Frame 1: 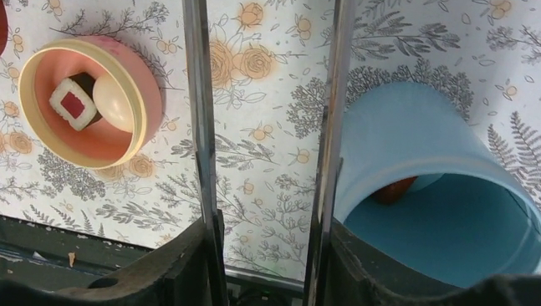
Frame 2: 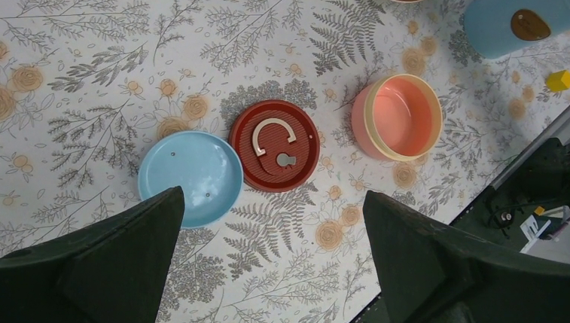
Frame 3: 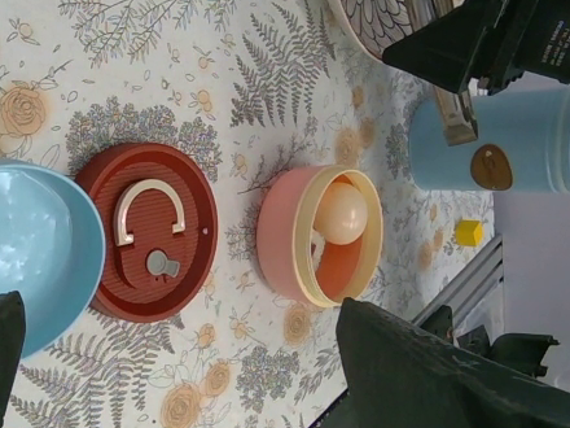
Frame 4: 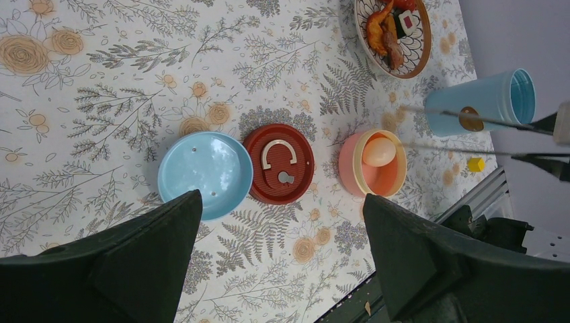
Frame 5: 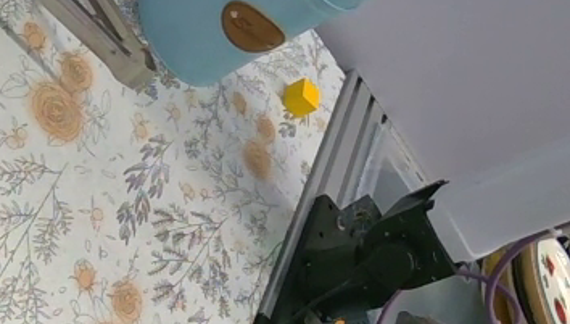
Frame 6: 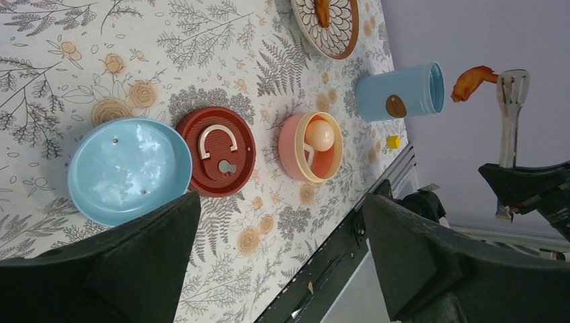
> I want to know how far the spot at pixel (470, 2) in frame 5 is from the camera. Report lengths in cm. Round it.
Measured from the camera, the spot at pixel (470, 2) in frame 5 is 79 cm away.
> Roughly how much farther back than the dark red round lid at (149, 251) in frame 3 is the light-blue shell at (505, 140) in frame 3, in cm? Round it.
From the camera, the light-blue shell at (505, 140) in frame 3 is more distant than the dark red round lid at (149, 251) in frame 3 by 25 cm.
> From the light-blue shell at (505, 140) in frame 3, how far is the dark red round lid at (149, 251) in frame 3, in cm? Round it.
The straight-line distance between the light-blue shell at (505, 140) in frame 3 and the dark red round lid at (149, 251) in frame 3 is 40 cm.
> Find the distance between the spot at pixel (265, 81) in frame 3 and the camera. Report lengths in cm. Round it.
The distance between the lens and the spot at pixel (265, 81) in frame 3 is 46 cm.
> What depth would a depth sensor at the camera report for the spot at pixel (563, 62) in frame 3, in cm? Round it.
The camera depth at the spot at pixel (563, 62) in frame 3 is 44 cm.
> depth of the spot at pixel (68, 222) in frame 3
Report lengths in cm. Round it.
The image puts the spot at pixel (68, 222) in frame 3 at a depth of 29 cm.
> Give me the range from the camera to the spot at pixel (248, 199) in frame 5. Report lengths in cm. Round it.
The range from the camera to the spot at pixel (248, 199) in frame 5 is 62 cm.
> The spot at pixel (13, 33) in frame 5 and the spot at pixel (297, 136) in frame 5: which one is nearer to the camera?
Looking at the spot at pixel (13, 33) in frame 5 and the spot at pixel (297, 136) in frame 5, the camera sits closer to the spot at pixel (13, 33) in frame 5.
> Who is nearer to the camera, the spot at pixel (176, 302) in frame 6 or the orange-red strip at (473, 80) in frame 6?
Measured from the camera, the closer of the spot at pixel (176, 302) in frame 6 and the orange-red strip at (473, 80) in frame 6 is the spot at pixel (176, 302) in frame 6.
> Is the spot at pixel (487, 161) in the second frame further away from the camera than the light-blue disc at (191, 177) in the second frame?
yes
